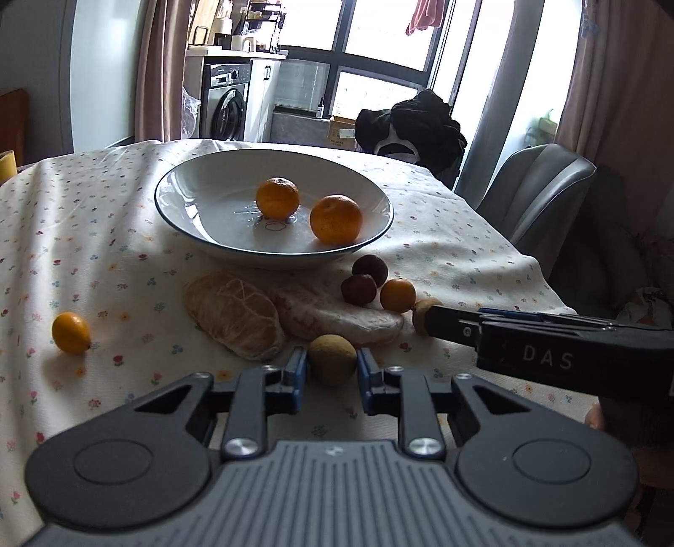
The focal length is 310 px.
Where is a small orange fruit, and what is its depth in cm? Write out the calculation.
Pixel: (335, 219)
Opposite edges: (309, 220), (362, 220)
Apparent span = 362 - 309 = 53 px
Physical span ≈ 4.2 cm
Depth = focal length × physical span / apparent span = 310 × 4.2 / 53 = 24.6 cm
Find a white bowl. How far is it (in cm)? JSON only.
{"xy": [204, 196], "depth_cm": 27.2}
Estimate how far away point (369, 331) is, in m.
0.18
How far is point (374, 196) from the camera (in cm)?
29.1
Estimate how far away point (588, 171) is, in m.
0.66
